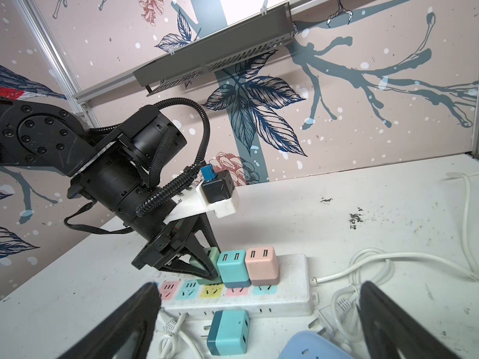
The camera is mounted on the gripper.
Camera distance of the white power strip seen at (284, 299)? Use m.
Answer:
Around 0.262m
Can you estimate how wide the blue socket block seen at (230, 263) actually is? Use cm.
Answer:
Around 3.9cm
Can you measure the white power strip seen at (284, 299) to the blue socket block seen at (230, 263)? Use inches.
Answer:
Around 3.3in
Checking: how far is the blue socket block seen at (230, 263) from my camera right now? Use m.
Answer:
Around 0.282m
